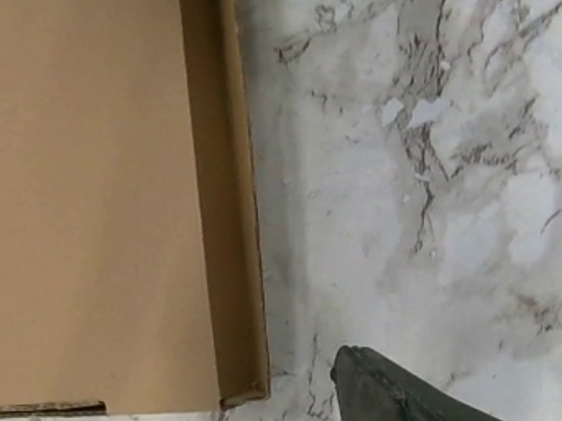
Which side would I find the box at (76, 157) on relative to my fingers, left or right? Left.
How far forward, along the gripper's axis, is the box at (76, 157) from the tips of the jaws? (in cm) 8.8 cm.
